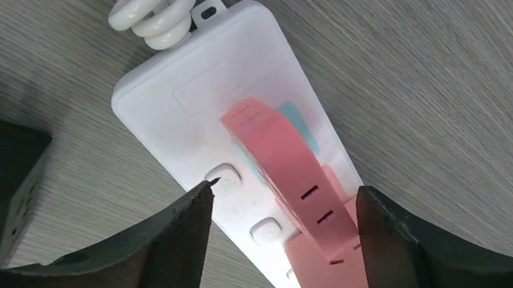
The gap between the jaw tips and the black cube socket @ 21,146 is about 11.7 centimetres.
